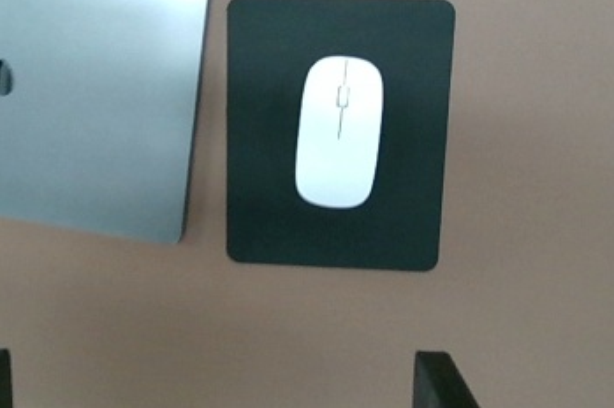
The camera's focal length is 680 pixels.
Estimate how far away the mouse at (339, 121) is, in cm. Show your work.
Actual size ≈ 11.7 cm
Endpoints: (331, 208), (346, 56)
Size in pixels = √((346 - 331)² + (208 - 56)²) = 153 px
Distance = focal length × actual size / size in pixels = 680 × 11.7 / 153 = 52.0 cm
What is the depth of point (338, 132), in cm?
51.0
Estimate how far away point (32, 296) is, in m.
0.563
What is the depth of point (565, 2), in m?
0.477
